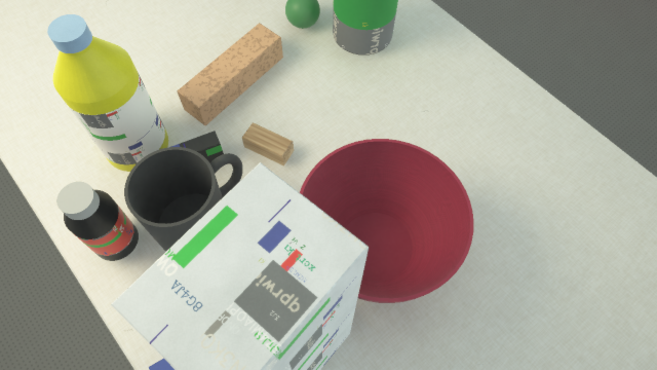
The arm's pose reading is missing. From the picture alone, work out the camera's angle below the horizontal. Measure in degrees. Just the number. 63
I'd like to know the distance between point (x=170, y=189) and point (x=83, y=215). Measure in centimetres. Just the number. 10.0
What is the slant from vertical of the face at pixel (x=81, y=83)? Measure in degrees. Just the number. 32
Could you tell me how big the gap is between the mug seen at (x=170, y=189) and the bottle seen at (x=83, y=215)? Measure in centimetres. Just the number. 1.5
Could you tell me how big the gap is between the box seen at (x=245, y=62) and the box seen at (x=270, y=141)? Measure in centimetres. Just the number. 4.8
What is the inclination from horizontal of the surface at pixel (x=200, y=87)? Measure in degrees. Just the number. 0
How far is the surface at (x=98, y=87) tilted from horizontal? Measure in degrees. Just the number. 58
